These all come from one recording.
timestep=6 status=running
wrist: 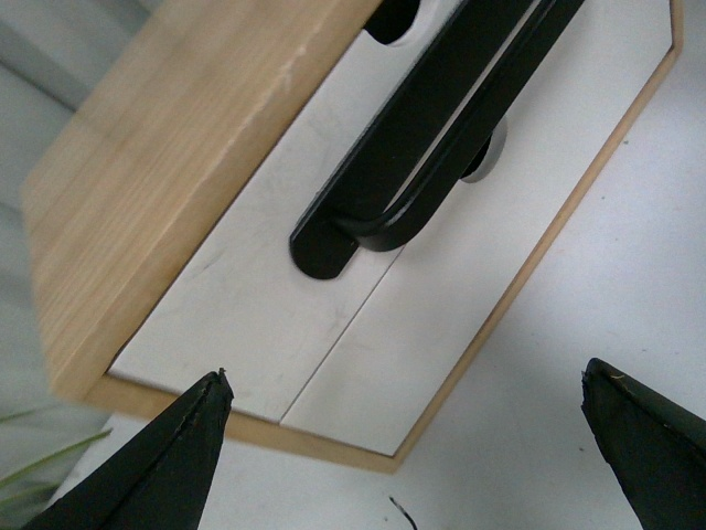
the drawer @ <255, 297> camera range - 15.7 centimetres
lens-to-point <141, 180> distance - 16.1 centimetres
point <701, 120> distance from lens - 26.5 centimetres
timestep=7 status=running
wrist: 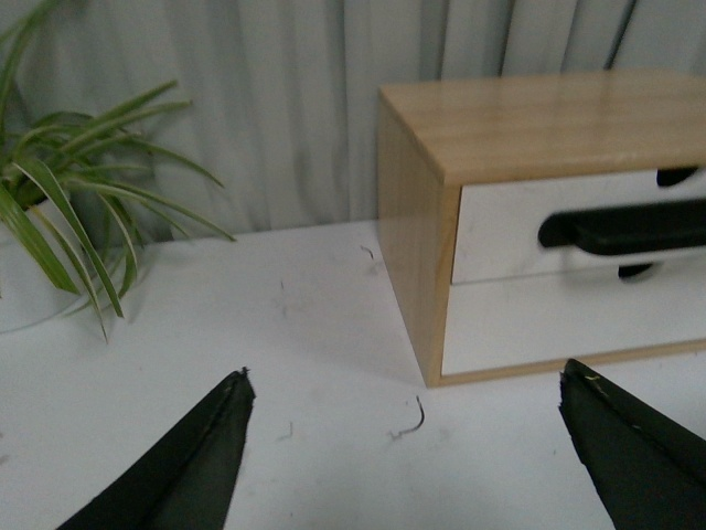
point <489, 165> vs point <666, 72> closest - point <489, 165>
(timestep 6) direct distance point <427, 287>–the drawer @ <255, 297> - 9.2 centimetres
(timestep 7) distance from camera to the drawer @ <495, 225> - 30.3 centimetres
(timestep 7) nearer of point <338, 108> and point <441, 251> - point <441, 251>
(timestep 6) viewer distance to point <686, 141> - 26.4 centimetres
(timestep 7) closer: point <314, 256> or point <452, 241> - point <452, 241>
